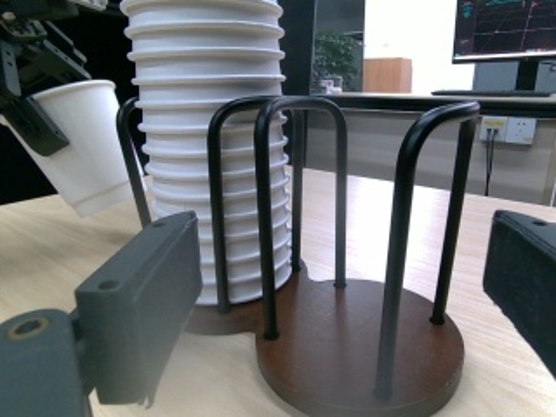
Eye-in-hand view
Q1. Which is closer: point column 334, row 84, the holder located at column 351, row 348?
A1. Closer: the holder located at column 351, row 348

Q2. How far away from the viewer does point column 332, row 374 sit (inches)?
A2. Roughly 6.6 in from the viewpoint.

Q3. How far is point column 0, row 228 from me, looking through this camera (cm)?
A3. About 40.4 cm from the camera.

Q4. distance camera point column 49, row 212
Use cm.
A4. Estimated at 44.7 cm.

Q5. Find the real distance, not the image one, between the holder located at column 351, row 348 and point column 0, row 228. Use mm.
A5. I get 388 mm.

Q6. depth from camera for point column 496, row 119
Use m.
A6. Somewhere near 1.246 m.

